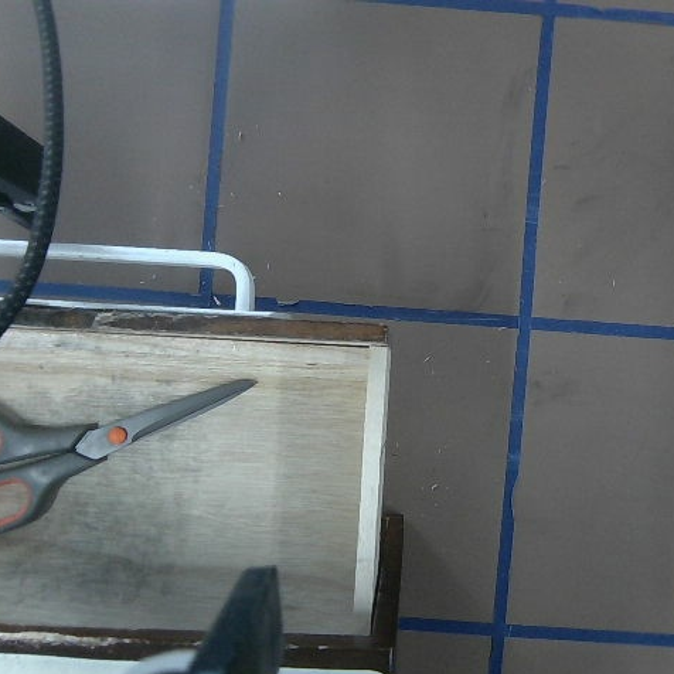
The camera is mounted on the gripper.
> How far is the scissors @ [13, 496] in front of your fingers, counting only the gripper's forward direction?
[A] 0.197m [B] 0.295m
A
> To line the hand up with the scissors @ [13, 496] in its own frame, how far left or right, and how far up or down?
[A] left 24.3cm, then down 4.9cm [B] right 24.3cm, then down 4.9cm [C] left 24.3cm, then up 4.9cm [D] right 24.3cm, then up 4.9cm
A
